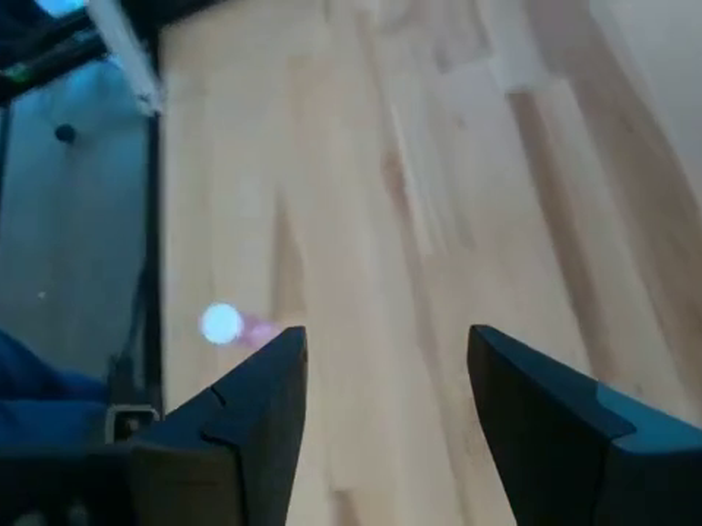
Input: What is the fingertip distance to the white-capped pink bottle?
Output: Approx. 0.219 meters.
